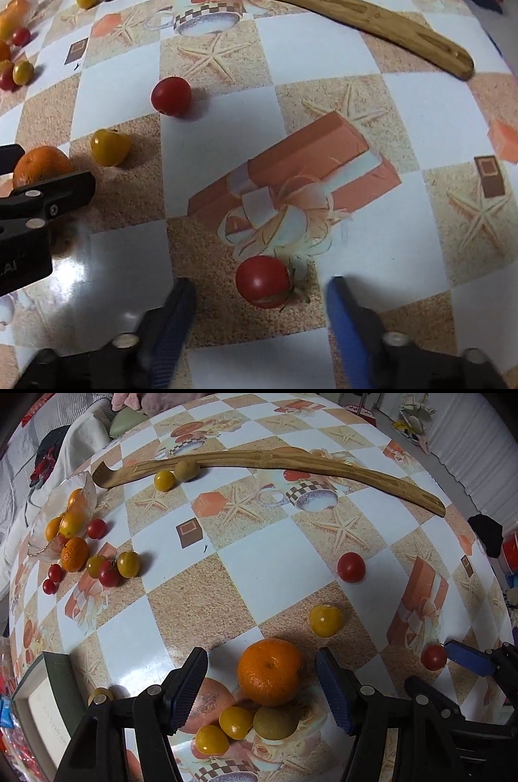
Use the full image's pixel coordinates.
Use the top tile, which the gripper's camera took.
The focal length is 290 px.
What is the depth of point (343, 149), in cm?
13.9
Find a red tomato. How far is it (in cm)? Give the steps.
Pixel: (263, 282)
Edges: (234, 282), (291, 282)
Size in pixels = 291 - 234 = 57 px
True size ~ 2.3 cm
Depth = focal length * true size / size in pixels = 290 * 2.3 / 57 = 11.7 cm
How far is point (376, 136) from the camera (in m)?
0.140
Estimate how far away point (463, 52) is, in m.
0.140
